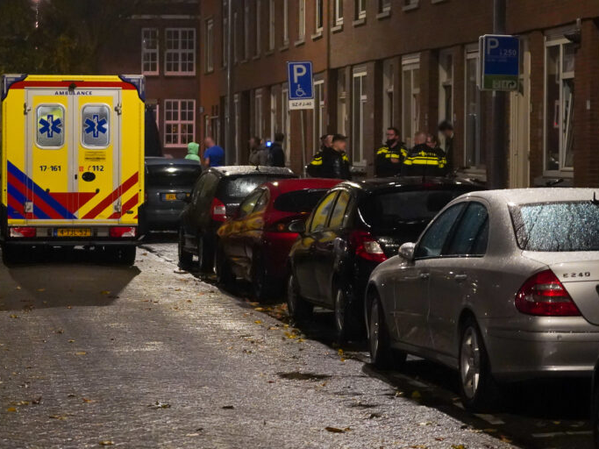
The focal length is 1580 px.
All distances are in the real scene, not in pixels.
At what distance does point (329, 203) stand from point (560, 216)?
17.8 feet

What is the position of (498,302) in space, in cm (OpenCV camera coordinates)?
(117, 46, 930)

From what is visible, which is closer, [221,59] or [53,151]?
[53,151]

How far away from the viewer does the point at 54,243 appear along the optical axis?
23.3m

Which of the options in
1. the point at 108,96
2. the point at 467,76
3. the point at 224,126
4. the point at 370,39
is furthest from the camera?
the point at 224,126

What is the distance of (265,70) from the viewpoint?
2006 inches

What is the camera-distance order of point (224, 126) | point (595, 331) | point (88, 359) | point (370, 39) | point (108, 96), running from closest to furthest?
point (595, 331), point (88, 359), point (108, 96), point (370, 39), point (224, 126)

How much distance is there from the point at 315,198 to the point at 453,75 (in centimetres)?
1372

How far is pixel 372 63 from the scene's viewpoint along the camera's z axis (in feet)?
122

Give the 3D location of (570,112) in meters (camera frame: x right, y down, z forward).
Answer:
(4.34, -1.79, 25.37)

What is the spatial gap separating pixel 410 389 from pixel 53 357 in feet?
10.6

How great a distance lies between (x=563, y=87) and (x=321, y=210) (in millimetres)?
11363

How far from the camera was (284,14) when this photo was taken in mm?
48186

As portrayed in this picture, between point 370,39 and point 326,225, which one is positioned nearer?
point 326,225

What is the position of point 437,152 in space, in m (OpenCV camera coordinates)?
(2.01, -1.05, 23.09)

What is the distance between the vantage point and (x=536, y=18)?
26247 millimetres

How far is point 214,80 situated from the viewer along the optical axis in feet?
200

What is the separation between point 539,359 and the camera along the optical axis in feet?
29.4

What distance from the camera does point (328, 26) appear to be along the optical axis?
137 feet

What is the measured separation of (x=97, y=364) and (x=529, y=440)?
4411 millimetres

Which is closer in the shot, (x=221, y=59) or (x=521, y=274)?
(x=521, y=274)

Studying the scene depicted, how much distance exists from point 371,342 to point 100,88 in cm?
1159

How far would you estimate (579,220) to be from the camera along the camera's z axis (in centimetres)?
961
